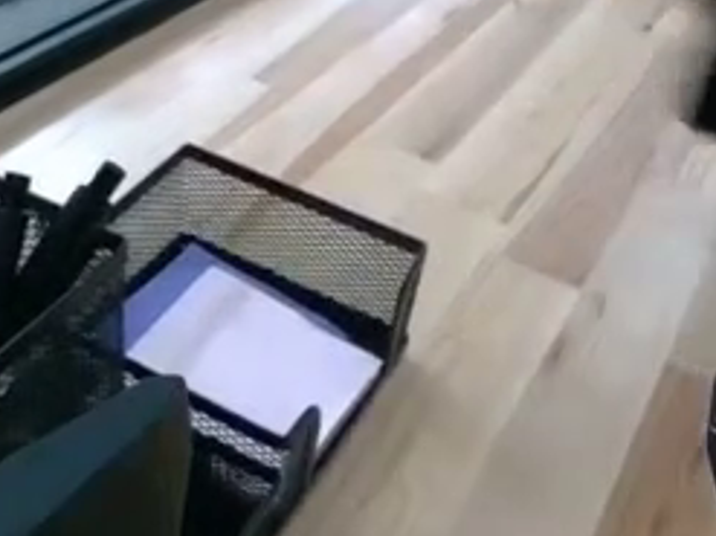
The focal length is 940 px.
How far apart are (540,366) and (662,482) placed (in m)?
0.065

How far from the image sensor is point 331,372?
0.338 metres

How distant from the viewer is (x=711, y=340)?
0.403m

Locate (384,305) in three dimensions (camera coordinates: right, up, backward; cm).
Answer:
(1.0, -1.4, -34.1)

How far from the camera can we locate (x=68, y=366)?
24.0 cm

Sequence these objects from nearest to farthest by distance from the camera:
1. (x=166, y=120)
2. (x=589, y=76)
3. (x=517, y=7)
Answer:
(x=166, y=120), (x=589, y=76), (x=517, y=7)

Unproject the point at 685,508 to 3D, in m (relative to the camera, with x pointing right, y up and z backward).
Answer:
(0.118, -0.086, -0.335)

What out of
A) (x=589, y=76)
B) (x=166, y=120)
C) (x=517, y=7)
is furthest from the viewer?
(x=517, y=7)

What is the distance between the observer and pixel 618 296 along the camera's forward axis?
417mm

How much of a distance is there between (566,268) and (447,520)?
153 mm

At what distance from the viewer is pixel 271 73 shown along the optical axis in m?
0.520

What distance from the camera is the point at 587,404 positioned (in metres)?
0.366

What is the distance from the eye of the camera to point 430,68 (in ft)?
1.802

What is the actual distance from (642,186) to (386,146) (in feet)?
0.440

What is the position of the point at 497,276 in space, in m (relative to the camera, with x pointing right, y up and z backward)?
(0.062, -0.004, -0.416)

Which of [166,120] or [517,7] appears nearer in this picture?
[166,120]

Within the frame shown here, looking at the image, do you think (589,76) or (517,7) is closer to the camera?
(589,76)

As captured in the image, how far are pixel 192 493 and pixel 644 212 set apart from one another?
11.00 inches

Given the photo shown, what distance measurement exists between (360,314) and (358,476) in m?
0.059

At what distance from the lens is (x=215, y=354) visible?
1.104 feet

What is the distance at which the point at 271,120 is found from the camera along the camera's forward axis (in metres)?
0.484

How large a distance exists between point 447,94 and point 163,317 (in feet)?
0.815
